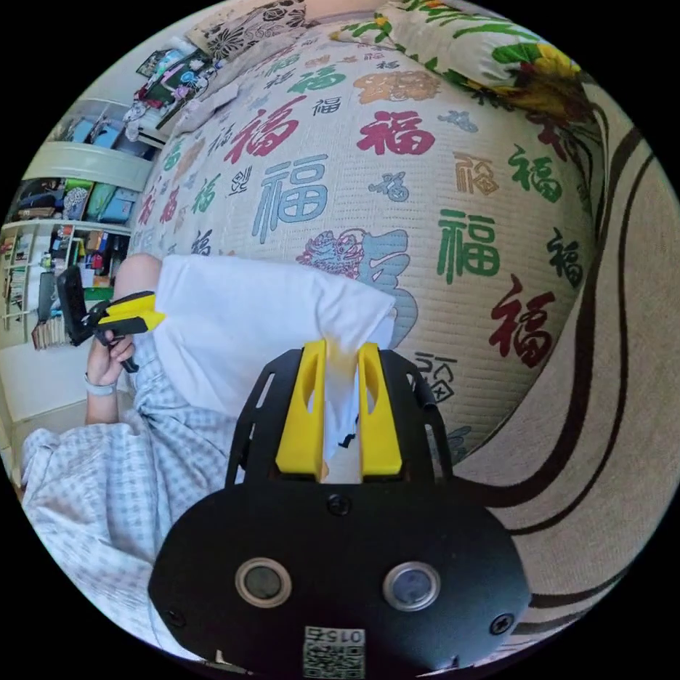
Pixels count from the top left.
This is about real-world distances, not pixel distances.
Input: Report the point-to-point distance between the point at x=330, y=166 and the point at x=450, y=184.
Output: 6.3 inches
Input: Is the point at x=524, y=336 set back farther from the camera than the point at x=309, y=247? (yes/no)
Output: no
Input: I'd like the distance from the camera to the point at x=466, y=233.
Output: 7.2 inches
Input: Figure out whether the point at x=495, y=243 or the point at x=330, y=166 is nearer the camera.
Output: the point at x=495, y=243
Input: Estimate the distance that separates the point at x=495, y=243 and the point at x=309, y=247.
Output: 8.7 inches
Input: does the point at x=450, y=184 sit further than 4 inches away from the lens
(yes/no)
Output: yes
